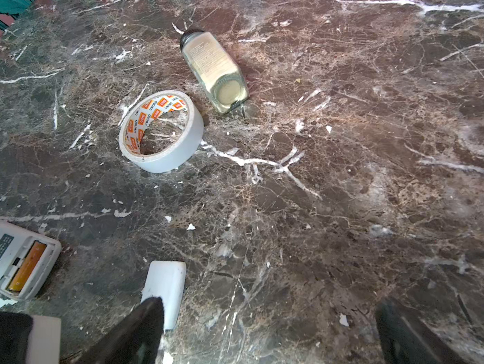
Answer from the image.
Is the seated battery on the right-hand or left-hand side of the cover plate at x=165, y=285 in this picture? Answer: Left.
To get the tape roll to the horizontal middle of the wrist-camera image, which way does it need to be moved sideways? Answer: Right.
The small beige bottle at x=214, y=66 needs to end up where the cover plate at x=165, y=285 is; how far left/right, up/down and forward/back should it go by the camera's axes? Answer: Left by 31 mm, down by 196 mm, back by 46 mm.
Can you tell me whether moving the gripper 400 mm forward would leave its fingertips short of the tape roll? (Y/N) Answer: N.
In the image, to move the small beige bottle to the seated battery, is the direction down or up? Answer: Down.
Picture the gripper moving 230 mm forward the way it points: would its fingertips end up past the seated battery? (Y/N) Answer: Y.
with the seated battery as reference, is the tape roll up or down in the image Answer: Up.
